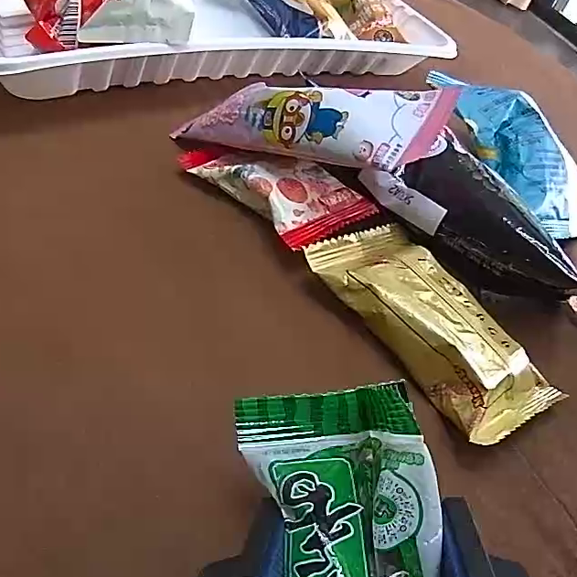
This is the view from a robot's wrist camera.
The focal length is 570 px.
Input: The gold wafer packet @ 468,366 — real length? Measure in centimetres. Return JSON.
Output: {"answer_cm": 9.8}
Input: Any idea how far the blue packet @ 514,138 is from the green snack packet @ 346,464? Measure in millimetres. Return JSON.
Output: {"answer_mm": 230}
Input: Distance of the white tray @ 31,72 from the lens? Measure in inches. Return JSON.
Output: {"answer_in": 7.9}
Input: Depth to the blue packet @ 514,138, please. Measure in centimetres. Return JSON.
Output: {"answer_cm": 27.1}
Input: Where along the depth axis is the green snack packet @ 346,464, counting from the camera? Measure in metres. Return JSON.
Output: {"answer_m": 0.108}
